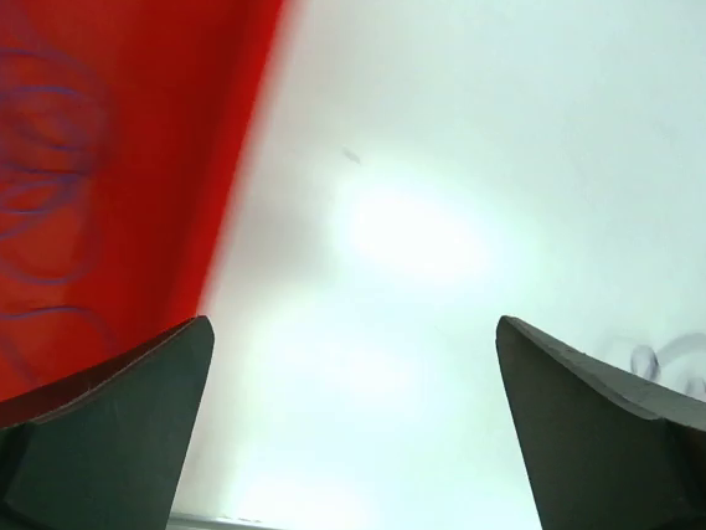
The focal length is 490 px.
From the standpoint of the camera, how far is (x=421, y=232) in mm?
331

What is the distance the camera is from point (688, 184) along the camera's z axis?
0.362 metres

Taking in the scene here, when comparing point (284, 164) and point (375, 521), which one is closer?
point (284, 164)

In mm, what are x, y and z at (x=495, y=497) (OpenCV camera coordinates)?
(115, 190, 389)

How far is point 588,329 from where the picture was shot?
37.0cm

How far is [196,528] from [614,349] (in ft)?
1.139

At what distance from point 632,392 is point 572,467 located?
0.022m

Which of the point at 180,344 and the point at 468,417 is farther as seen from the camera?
the point at 468,417

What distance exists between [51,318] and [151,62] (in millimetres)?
165

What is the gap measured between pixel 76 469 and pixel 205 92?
250 mm

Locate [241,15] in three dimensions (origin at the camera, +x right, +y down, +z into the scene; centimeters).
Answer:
(-6.6, -14.5, 28.0)

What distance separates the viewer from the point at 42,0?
0.852 ft

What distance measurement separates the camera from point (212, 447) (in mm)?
335

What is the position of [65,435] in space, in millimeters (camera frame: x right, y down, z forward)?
(-46, 27, 75)

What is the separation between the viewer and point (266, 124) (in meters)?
0.298

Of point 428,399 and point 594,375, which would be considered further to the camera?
point 428,399

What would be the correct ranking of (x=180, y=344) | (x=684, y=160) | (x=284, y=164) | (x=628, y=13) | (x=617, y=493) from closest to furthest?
(x=617, y=493)
(x=180, y=344)
(x=284, y=164)
(x=628, y=13)
(x=684, y=160)

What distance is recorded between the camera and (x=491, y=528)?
0.396m

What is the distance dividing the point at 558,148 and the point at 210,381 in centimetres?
29.0

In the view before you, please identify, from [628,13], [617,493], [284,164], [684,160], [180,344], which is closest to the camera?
[617,493]

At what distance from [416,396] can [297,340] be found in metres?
0.100

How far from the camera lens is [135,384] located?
0.321 ft

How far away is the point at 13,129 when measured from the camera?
10.56 inches
